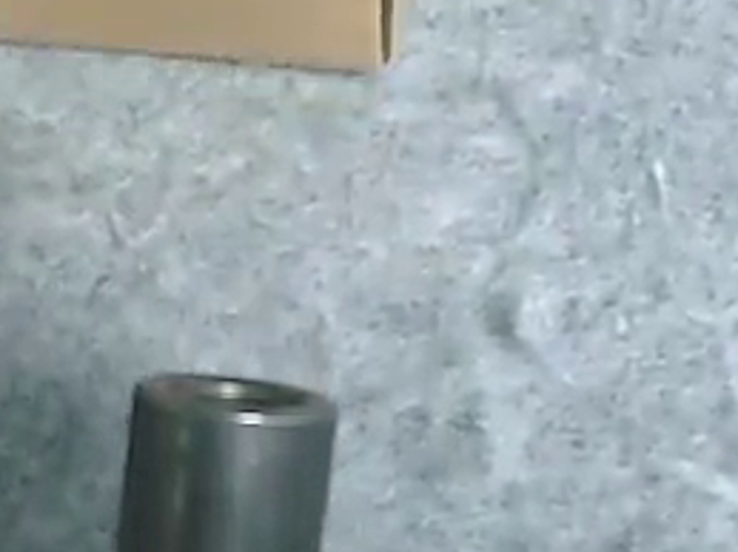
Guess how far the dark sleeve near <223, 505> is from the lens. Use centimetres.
~11.6 cm
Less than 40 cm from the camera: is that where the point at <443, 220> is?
yes
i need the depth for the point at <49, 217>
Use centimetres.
~22.2 cm
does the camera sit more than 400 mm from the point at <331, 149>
no
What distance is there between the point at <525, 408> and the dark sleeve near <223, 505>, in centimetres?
~9.1 cm
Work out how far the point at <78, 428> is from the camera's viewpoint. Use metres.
~0.199 m
